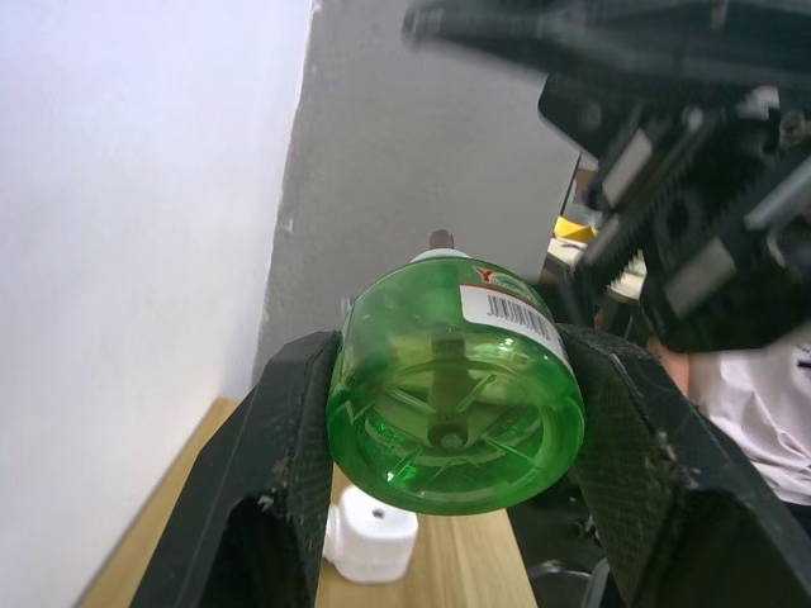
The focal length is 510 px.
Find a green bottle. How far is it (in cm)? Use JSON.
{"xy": [454, 405], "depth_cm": 7.9}
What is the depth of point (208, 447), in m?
0.066
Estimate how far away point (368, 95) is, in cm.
62.5
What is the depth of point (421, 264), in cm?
9.4
